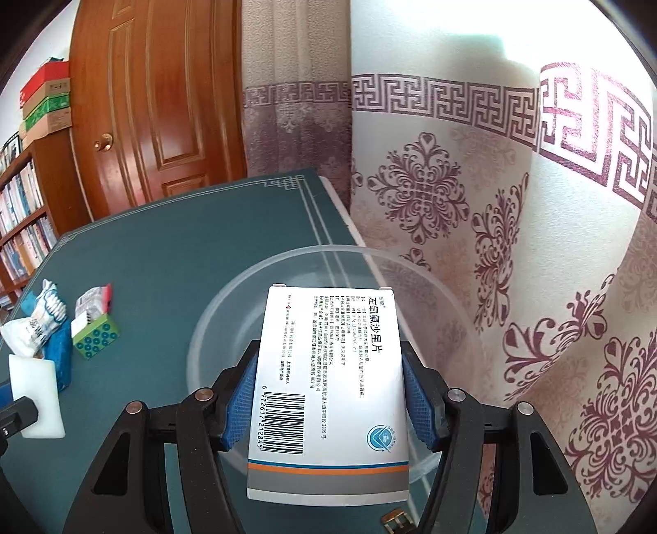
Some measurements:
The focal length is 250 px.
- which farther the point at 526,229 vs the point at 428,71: The point at 428,71
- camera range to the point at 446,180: 255 millimetres
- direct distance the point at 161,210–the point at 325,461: 539 millimetres
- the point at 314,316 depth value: 111 millimetres
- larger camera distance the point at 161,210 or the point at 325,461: The point at 161,210
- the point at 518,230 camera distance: 119 millimetres
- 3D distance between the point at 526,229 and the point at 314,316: 122 millimetres
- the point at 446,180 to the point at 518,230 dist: 162 millimetres
